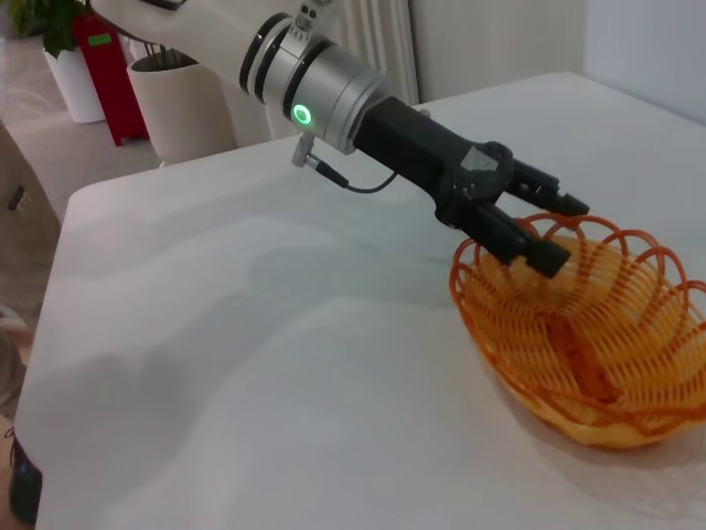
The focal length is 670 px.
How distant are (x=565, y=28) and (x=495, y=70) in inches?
11.01

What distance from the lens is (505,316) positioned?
0.418m

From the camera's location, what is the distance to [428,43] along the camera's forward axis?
5.634ft

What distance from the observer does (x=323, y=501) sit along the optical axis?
0.325 m

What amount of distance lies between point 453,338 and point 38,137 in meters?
2.860

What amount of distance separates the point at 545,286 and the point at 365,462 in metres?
0.175

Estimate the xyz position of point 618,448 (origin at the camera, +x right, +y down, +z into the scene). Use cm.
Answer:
(12.5, 8.8, 32.6)

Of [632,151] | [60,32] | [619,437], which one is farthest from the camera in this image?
[60,32]

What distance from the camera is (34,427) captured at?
40.4 cm

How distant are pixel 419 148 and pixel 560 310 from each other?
0.135 m

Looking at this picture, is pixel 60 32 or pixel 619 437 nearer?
pixel 619 437

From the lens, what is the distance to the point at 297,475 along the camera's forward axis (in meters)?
0.341

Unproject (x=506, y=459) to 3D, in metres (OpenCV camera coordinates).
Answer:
(0.072, 0.095, 0.329)

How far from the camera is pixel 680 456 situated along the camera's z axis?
12.48 inches

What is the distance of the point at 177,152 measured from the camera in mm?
2021

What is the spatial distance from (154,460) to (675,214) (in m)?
0.399

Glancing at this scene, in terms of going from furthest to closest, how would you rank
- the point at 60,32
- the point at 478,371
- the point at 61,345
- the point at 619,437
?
the point at 60,32, the point at 61,345, the point at 478,371, the point at 619,437

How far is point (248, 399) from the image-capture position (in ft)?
1.300

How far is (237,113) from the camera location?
194.4cm

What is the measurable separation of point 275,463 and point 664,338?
0.223 meters

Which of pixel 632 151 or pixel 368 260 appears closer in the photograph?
pixel 368 260

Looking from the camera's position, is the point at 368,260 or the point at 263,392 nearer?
the point at 263,392

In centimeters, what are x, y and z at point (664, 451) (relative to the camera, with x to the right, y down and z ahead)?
(14.5, 8.8, 32.1)
